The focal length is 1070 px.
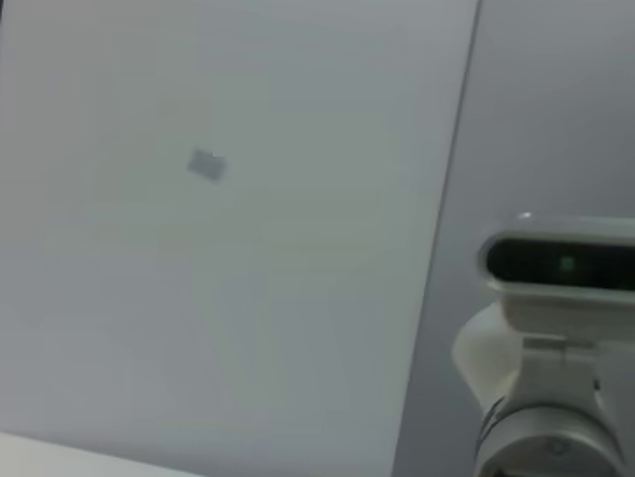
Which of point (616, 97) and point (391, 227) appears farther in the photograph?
point (616, 97)

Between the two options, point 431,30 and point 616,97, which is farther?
point 616,97

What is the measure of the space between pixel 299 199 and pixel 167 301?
0.428 feet

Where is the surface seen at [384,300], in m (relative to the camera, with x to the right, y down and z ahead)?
(0.051, 0.048, 0.828)

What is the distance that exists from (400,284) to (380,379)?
7.7cm

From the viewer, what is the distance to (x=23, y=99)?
829 millimetres

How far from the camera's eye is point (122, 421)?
836 millimetres

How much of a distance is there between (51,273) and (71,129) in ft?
0.375

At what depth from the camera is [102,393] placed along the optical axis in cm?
83.5

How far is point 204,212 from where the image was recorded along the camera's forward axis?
82.9 centimetres

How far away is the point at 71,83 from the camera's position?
82.9 centimetres

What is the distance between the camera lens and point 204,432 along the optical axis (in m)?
0.836

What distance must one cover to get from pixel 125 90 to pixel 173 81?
0.038m

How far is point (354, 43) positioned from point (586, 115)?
0.349 meters

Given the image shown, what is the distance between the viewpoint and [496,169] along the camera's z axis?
1.078 meters

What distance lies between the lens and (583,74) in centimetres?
108.0

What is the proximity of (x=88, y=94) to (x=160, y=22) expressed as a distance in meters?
0.079

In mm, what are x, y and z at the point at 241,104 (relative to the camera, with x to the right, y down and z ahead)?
(-58, -103, 828)

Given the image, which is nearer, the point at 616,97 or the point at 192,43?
the point at 192,43

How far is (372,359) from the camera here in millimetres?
834

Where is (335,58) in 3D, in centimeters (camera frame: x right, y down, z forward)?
(1.3, -13.7, 82.6)
